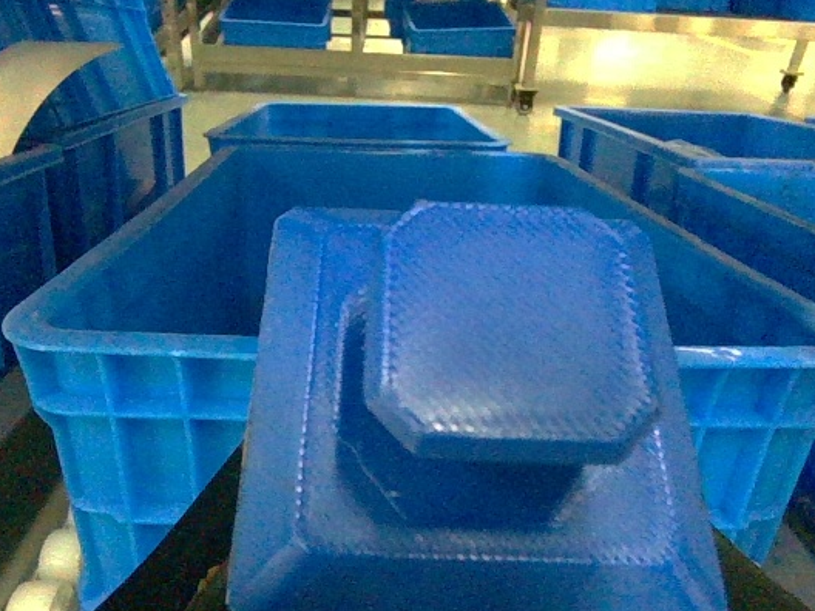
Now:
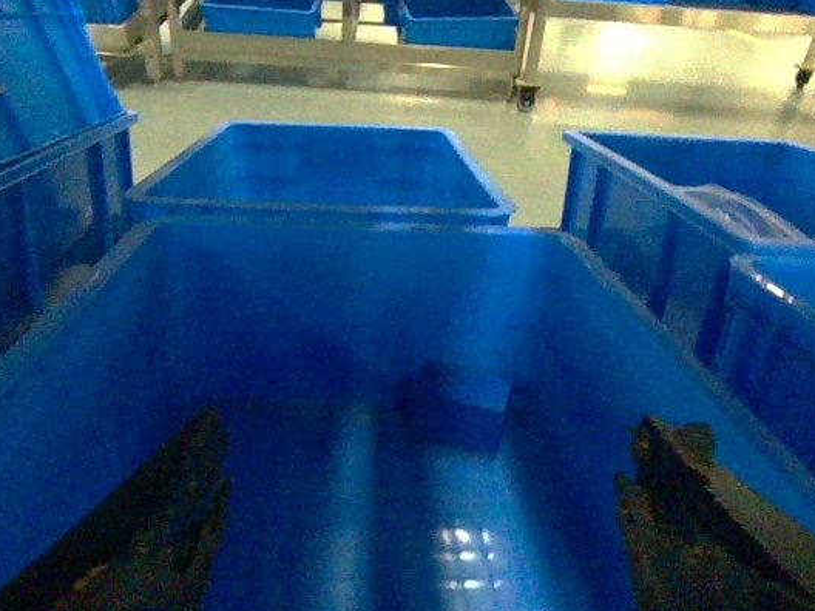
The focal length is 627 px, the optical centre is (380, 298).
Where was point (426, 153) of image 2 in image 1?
[437, 127]
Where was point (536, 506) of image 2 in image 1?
hidden
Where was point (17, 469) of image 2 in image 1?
[178, 263]
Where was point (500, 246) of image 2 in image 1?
[500, 162]
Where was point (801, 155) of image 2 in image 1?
[762, 122]
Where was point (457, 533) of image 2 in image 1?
hidden
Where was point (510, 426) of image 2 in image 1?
hidden
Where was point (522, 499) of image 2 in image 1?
hidden
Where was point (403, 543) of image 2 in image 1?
hidden
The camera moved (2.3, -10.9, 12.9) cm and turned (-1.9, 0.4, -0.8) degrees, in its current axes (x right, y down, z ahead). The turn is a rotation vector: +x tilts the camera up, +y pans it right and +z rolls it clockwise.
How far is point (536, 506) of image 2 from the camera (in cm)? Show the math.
Match in image 1: hidden, so can't triangulate
Depth ≈ 42.7 cm
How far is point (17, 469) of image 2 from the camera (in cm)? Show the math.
Match in image 1: (178, 263)
Lens distortion: small
With the camera's turn undone = (178, 263) rotated by (1.9, -0.4, 0.8) degrees = (173, 239)
Parallax in y = 239 - 469 = -230 px
Pixels from centre = 239 - 298 = -59 px
Depth = (focal length · move down - pixels from centre · move ahead) / parallax = (627 · (-10.9) - (-59) · 12.9) / (-230) = (-6834.3 - (-761.1)) / (-230) = -6073.2 / (-230) = 26.4 cm
